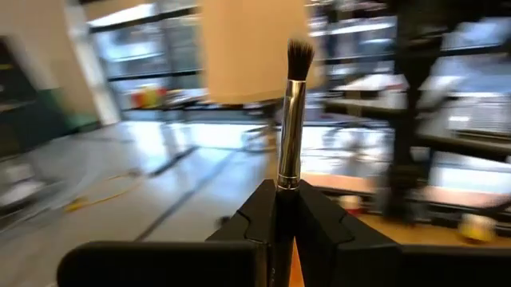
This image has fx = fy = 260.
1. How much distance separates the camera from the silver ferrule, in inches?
3.5 inches.
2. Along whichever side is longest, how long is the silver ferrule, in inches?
1.4 inches.
